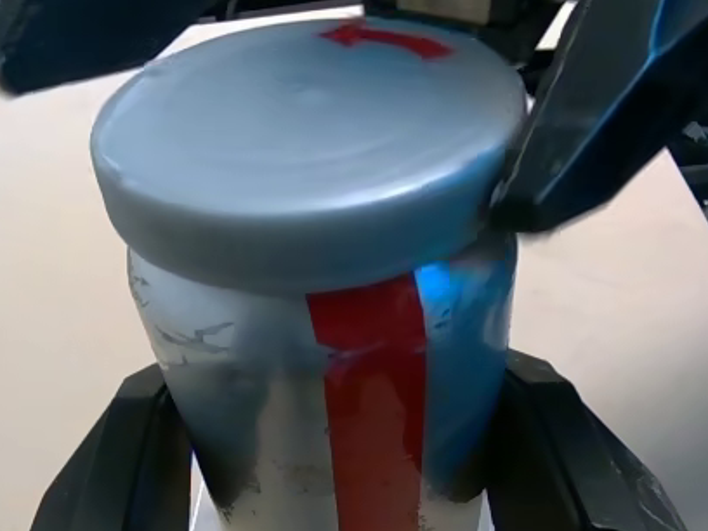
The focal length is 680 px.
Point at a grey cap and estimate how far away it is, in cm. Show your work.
Location: (314, 153)
Edge pixels: (98, 182), (515, 130)
Size in the image = sqrt((515 - 98)^2 + (182 - 130)^2) = 420 px
Actual size ≈ 5.2 cm
Depth = focal length * actual size / size in the image = 680 * 5.2 / 420 = 8.4 cm
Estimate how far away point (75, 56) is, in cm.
11.5
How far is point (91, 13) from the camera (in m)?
0.113
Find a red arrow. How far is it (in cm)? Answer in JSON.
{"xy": [354, 32], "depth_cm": 10.9}
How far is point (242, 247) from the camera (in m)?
0.079
